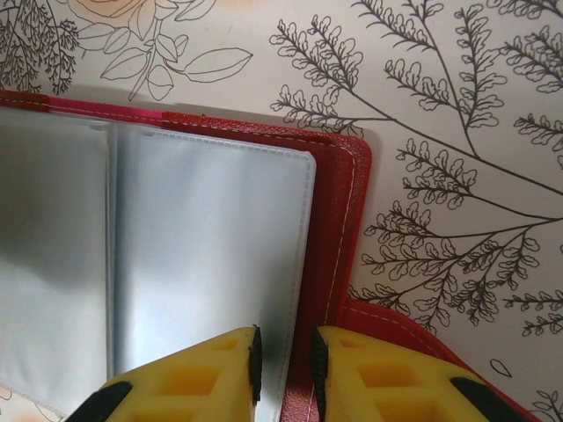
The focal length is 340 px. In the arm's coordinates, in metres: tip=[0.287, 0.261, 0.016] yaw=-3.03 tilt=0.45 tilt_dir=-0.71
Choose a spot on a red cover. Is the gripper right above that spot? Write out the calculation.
Red cover: pixel (343, 157)
Where the gripper would land: (288, 341)
Gap right in the image ≈ 0.015 m
Gap up in the image ≈ 0.049 m
Image right, in the arm's axes = (cos(yaw), sin(yaw)) = (cos(-3.03), sin(-3.03)) = (-0.994, -0.111)
Image up, in the arm's axes = (-sin(yaw), cos(yaw)) = (0.111, -0.994)
Move = gap right × image right + gap up × image up = 0.015 × (-0.994, -0.111) + 0.049 × (0.111, -0.994) = (-0.009, -0.050) m
Goal = tip + move = (0.287, 0.261) + (-0.009, -0.050) = (0.278, 0.211) m
Distance to move = √((-0.009)² + (-0.050)²) = 0.051 m
Lined up (within 0.02 m)? 0.051 ≥ 0.02, so no
